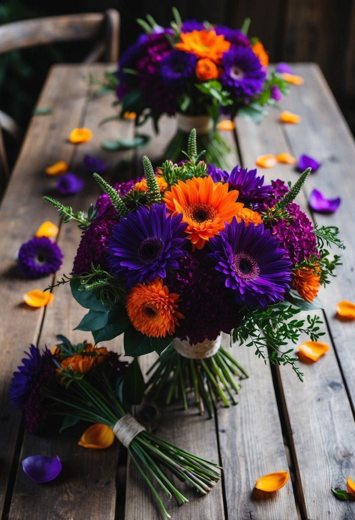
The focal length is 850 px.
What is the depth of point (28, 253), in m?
1.42
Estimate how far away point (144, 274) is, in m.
0.99
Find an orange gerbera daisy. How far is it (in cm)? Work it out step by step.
Position in the image: (202, 207)
Endpoints: (165, 192), (239, 221)
Size in the image = sqrt((239 - 165)**2 + (221 - 192)**2) = 79 px
Real size ~ 9.6 cm
Distance from the camera = focal length * real size / size in the image = 850 * 9.6 / 79 = 103.3 cm
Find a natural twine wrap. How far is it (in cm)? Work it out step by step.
Position in the image: (197, 348)
Endpoints: (175, 349), (219, 347)
Size in the image = sqrt((219 - 175)**2 + (349 - 347)**2) = 44 px
Real size ~ 6.0 cm
Distance from the camera = focal length * real size / size in the image = 850 * 6.0 / 44 = 115.9 cm
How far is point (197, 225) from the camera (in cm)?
100.4
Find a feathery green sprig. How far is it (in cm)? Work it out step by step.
Position in the image: (151, 183)
Endpoints: (145, 155), (155, 203)
Size in the image = sqrt((155 - 145)**2 + (203 - 155)**2) = 49 px
Real size ~ 6.0 cm
Distance from the camera = focal length * real size / size in the image = 850 * 6.0 / 49 = 104.1 cm
